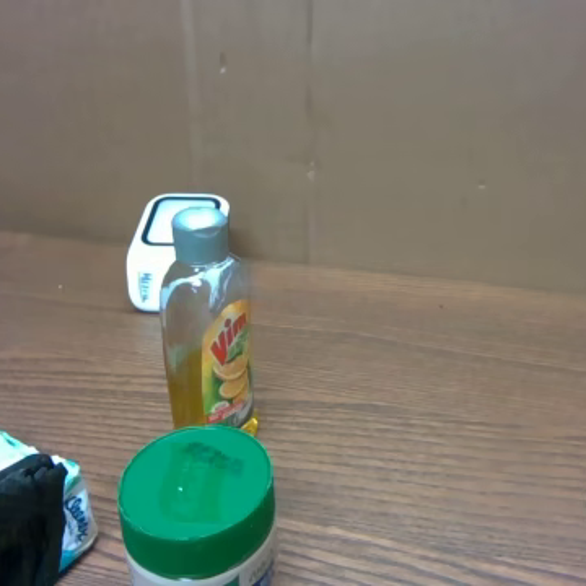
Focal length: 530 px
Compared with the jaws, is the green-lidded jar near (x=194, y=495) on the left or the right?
Left, judging by the image.
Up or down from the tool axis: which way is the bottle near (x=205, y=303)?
You'd move down.
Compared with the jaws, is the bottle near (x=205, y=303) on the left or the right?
Left, judging by the image.
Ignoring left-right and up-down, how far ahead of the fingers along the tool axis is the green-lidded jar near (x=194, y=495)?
Around 90 millimeters to go.
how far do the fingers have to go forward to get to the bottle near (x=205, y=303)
About 198 millimeters along the axis.
